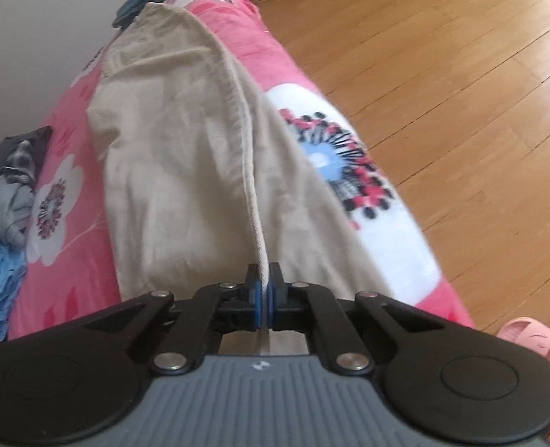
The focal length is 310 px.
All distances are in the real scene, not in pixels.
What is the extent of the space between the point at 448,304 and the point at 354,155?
14.3 centimetres

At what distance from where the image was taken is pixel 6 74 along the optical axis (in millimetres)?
1216

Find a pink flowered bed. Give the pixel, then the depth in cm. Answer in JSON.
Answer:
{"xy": [69, 269], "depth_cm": 40.9}

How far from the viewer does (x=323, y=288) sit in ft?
0.328

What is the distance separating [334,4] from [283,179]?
1.296 meters

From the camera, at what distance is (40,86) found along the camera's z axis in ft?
4.584

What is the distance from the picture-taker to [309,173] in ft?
0.747

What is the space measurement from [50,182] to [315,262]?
0.662m

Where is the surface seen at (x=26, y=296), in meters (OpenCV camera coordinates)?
(-0.497, 0.158, 0.476)

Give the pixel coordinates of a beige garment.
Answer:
(181,157)

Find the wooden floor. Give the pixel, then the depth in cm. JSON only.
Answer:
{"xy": [463, 66], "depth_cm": 74.4}

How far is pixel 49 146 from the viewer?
2.272ft

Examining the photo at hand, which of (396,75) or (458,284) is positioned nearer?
(458,284)

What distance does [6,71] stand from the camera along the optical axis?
1197 mm

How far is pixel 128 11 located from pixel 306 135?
792mm

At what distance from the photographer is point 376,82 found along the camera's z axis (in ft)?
2.867

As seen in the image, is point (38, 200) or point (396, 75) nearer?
point (38, 200)

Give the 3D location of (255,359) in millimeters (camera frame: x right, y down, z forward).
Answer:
(-4, 29, 63)

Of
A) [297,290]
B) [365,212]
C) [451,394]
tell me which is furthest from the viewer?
[365,212]

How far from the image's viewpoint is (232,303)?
0.319ft

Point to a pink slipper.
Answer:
(538, 344)
